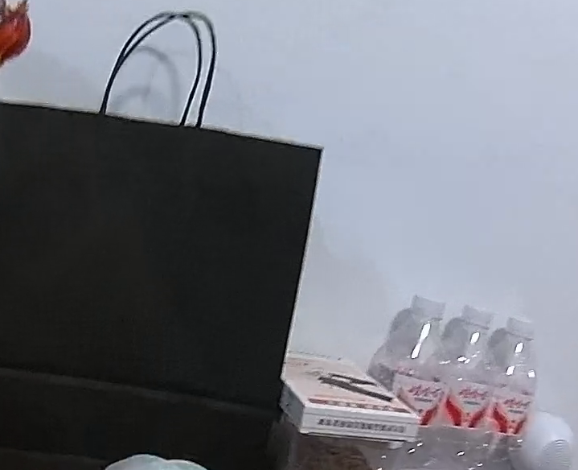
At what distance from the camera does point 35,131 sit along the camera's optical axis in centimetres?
40.5

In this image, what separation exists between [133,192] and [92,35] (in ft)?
0.60

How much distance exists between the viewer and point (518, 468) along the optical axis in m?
0.61

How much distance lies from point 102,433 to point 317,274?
0.838 ft

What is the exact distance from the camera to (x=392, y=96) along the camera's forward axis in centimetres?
58.3

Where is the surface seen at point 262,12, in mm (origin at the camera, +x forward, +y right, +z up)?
(544, -16, 213)

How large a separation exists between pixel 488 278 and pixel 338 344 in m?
0.19

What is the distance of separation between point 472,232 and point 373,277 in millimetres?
124

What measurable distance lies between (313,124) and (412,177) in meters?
0.11

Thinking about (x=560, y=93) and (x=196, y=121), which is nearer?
(x=196, y=121)

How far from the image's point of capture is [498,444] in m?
0.59

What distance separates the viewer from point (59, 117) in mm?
410

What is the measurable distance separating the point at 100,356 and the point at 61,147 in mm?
158

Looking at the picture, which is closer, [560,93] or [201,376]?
[201,376]

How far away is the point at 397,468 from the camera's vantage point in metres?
0.54

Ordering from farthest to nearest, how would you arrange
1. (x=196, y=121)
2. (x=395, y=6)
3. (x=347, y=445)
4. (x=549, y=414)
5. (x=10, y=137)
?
1. (x=549, y=414)
2. (x=395, y=6)
3. (x=196, y=121)
4. (x=347, y=445)
5. (x=10, y=137)

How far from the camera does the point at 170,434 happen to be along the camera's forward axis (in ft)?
1.41

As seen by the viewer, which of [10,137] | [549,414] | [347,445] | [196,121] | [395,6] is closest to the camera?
[10,137]

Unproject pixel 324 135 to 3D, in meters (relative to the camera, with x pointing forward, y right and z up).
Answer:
(0.567, 0.036, 0.095)

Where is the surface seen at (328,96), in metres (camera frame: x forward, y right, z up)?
(0.566, 0.041, 0.134)

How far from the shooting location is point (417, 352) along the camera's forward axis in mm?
577

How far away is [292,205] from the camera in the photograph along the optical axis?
439 mm

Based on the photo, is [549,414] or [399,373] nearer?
[399,373]
